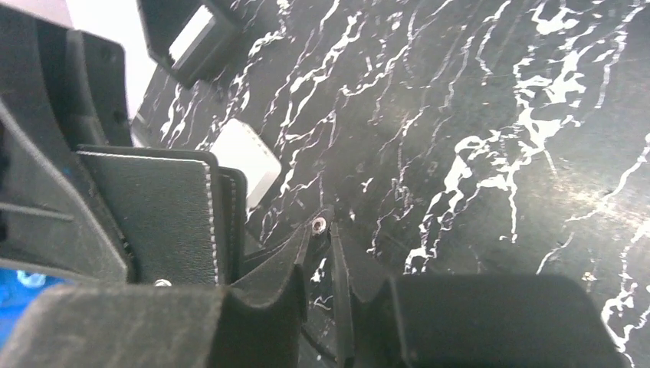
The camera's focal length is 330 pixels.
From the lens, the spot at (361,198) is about 0.33 meters away.
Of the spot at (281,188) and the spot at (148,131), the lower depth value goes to the spot at (281,188).
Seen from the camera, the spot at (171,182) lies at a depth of 0.11 meters.
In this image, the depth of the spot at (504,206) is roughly 0.25 meters.
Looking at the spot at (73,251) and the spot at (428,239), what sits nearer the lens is the spot at (73,251).
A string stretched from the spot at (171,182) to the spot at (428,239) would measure 0.23 meters.
